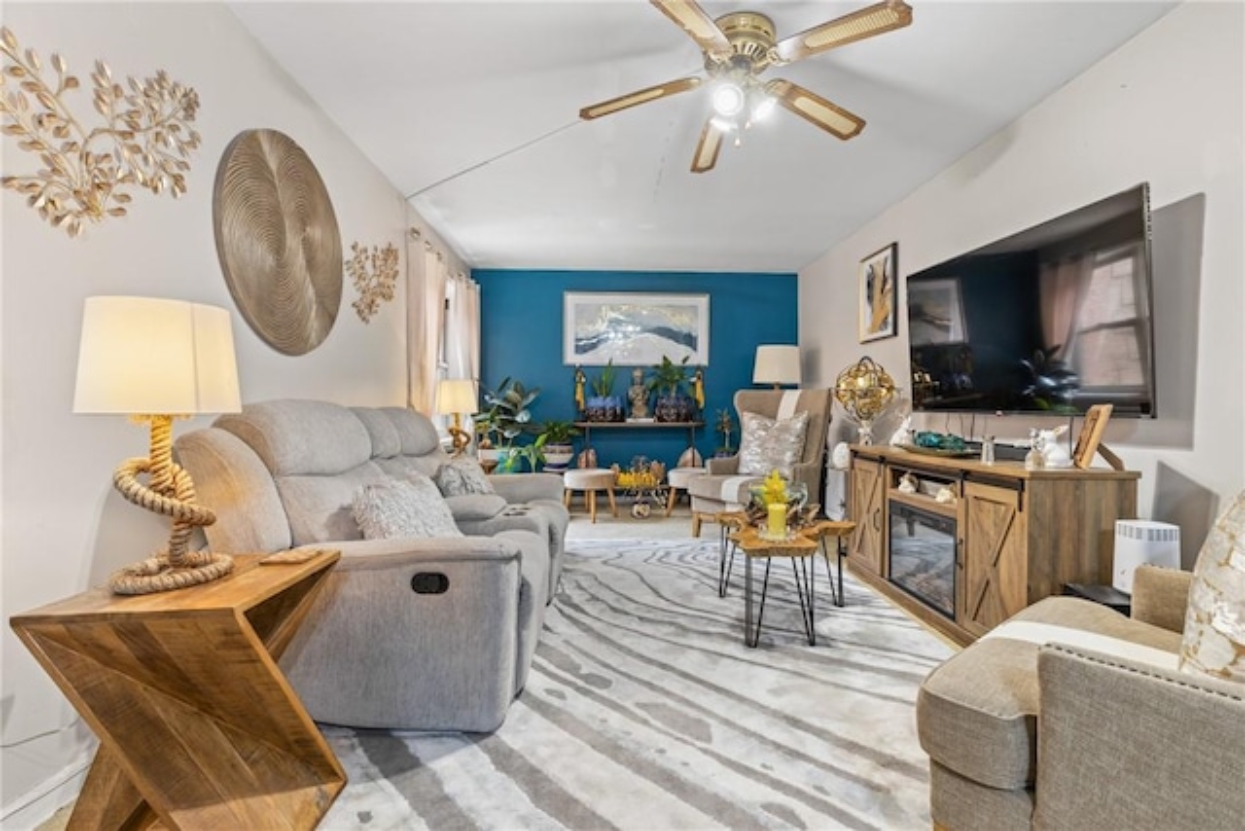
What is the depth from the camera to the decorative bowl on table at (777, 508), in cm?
267.4
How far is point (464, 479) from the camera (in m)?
3.002
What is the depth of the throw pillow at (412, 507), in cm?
205.2
